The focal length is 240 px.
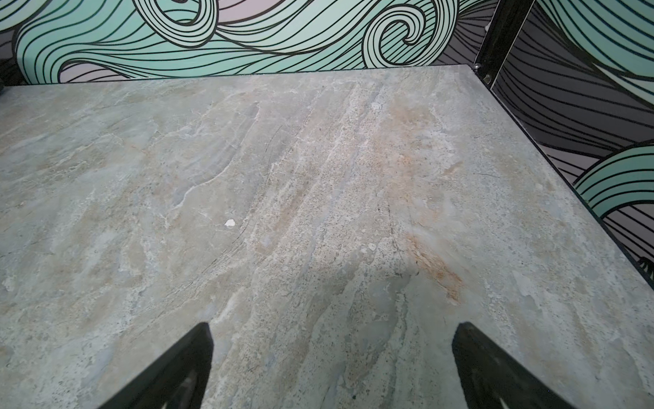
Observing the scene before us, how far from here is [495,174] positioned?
252 millimetres

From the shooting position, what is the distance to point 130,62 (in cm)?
38.5

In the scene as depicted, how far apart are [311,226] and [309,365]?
0.10 meters

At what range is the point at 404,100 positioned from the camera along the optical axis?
0.34m

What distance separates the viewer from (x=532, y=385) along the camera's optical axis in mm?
65

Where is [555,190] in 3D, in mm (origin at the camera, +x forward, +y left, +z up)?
(243, -230, 13)

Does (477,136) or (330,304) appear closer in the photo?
(330,304)

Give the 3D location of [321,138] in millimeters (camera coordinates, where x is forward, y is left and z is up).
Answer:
(282, 6, 72)

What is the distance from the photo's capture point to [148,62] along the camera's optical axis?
38.7cm

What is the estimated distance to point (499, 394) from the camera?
0.07m

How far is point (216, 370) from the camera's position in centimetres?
14.9

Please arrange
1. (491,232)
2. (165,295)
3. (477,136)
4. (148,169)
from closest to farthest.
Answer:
1. (165,295)
2. (491,232)
3. (148,169)
4. (477,136)

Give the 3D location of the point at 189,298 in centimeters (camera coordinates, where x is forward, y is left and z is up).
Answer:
(17.4, 9.8, -6.2)

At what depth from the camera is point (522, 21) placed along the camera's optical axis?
34.2cm

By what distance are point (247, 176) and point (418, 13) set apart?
340mm

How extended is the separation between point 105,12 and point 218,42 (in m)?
0.16

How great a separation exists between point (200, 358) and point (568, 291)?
243 millimetres

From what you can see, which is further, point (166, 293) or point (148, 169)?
point (148, 169)

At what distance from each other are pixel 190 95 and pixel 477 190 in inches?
15.00

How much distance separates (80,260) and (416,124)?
1.151 ft

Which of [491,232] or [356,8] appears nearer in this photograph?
[491,232]

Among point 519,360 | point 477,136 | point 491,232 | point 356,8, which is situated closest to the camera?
point 519,360

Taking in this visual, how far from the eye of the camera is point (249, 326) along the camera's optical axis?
163 millimetres
